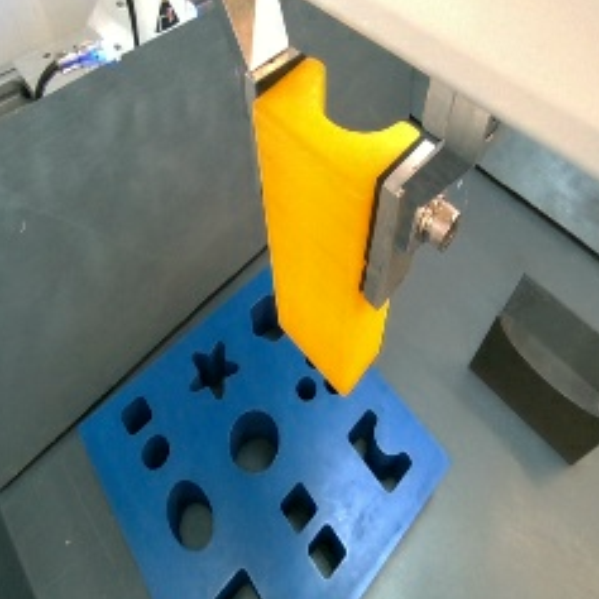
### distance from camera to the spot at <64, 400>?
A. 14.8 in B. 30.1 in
A

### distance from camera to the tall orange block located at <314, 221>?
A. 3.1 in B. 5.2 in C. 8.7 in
B

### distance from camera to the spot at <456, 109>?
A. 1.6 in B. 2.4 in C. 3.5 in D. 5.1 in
C

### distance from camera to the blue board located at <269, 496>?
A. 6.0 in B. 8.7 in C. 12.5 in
C

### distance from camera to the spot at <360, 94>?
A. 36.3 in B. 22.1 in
B

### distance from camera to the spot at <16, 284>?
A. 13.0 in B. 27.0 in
A

